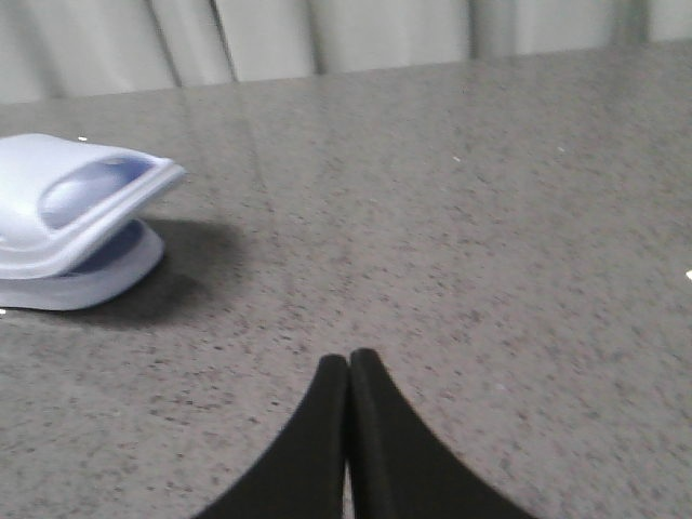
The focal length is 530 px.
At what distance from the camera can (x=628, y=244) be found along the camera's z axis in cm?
29.2

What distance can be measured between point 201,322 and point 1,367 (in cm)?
11.4

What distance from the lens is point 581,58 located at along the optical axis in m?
0.500

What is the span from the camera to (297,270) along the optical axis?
322 millimetres

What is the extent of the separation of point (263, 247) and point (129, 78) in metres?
0.416

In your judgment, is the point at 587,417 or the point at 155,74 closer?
the point at 587,417

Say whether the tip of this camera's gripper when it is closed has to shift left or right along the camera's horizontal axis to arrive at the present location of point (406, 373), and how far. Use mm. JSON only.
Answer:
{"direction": "right", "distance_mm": 26}

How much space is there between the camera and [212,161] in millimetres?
460

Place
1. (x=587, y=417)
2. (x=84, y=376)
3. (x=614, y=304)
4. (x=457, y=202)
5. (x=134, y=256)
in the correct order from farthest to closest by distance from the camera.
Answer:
(x=457, y=202), (x=134, y=256), (x=84, y=376), (x=614, y=304), (x=587, y=417)

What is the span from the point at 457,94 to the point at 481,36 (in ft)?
0.337

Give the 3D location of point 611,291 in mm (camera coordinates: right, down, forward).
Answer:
(131, 22, 268)

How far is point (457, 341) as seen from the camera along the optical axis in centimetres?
25.9

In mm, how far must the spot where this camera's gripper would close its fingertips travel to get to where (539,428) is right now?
132

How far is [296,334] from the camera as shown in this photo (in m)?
0.281

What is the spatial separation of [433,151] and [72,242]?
0.846 ft

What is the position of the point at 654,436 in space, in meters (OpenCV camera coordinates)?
(0.118, 0.073, 0.206)

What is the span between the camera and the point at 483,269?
0.295 m

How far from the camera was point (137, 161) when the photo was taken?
0.302 meters

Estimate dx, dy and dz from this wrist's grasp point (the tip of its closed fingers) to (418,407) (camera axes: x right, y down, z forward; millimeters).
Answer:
(30, 38, 117)

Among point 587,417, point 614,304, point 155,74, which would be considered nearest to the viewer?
point 587,417

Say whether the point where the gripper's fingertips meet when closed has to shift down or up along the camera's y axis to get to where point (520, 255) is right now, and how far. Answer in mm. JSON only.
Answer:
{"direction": "up", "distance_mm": 28}

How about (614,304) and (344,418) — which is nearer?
(344,418)

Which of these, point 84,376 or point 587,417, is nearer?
point 587,417

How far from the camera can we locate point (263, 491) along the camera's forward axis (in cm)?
6.6

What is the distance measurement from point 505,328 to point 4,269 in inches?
10.30

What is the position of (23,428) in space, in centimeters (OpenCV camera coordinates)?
(-16.1, 8.9, 26.2)

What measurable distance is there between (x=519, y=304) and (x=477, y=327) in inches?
1.04
